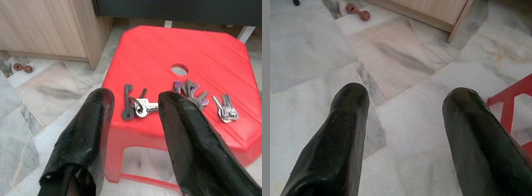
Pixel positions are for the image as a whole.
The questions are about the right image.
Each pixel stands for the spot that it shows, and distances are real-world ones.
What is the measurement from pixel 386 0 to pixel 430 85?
0.410 m

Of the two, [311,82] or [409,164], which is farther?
[311,82]

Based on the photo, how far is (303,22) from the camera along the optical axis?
84.1 centimetres

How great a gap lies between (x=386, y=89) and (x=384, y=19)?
1.142 feet

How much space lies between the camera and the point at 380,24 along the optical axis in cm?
90.0

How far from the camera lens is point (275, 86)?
691mm

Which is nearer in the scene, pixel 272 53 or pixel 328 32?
pixel 272 53

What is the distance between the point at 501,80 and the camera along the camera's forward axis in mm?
874

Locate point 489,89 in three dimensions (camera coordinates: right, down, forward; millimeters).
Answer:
(338, -34, 842)

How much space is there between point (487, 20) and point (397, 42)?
19.02 inches

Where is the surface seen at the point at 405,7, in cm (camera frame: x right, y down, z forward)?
(1.8, -38.2, 90.0)

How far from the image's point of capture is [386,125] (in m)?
0.693

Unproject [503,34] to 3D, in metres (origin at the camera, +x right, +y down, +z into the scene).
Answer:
(0.475, -0.298, 1.013)

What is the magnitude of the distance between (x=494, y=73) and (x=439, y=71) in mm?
235

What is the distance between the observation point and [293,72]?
2.391 feet

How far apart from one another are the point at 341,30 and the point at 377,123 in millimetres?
420

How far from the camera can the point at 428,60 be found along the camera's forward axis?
2.802 ft

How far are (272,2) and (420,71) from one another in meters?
0.688

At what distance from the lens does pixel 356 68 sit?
77.8 cm

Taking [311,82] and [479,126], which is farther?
[311,82]

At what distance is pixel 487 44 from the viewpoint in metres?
0.957

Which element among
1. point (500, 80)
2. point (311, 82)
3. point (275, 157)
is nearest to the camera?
point (275, 157)

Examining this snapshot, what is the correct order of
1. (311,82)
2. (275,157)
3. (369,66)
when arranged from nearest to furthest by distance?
(275,157) < (311,82) < (369,66)
